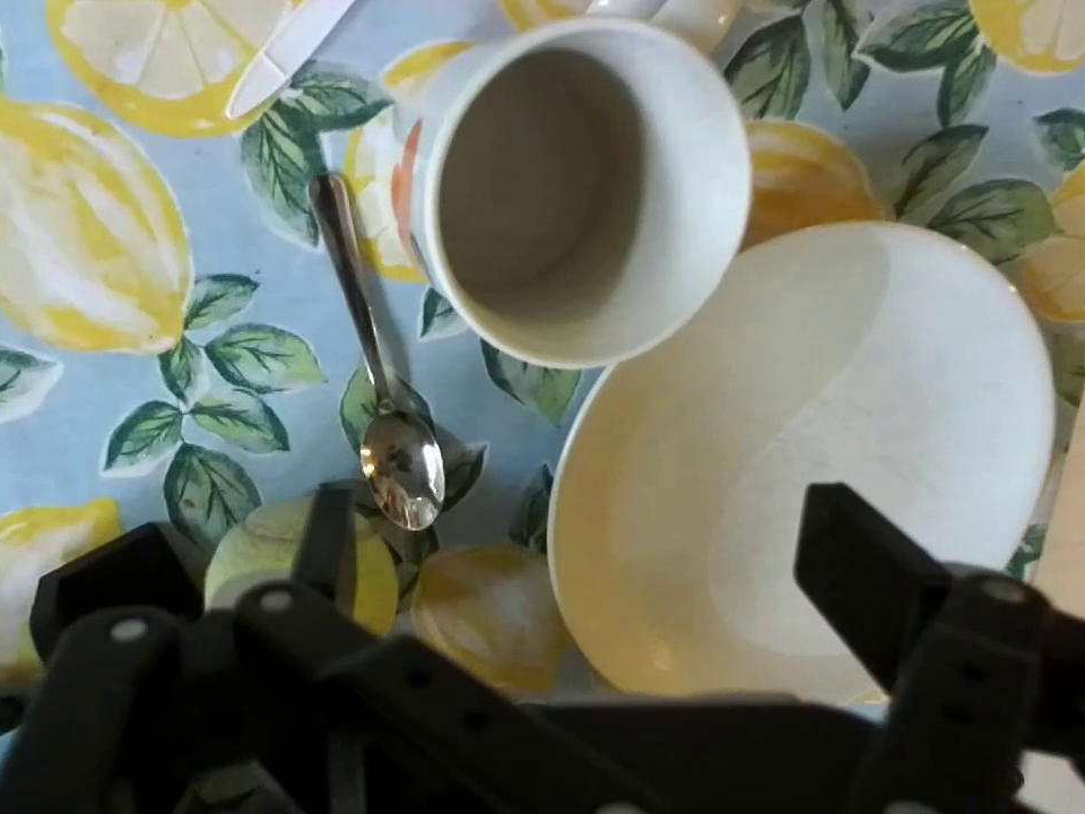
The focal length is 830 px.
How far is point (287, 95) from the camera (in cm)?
26.7
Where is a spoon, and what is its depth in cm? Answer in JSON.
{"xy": [402, 467], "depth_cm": 29.9}
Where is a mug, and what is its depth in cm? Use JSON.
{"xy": [573, 176], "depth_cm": 28.0}
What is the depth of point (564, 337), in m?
0.224
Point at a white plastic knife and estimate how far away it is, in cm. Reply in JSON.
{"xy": [262, 86], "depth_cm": 26.3}
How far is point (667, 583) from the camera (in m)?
0.346
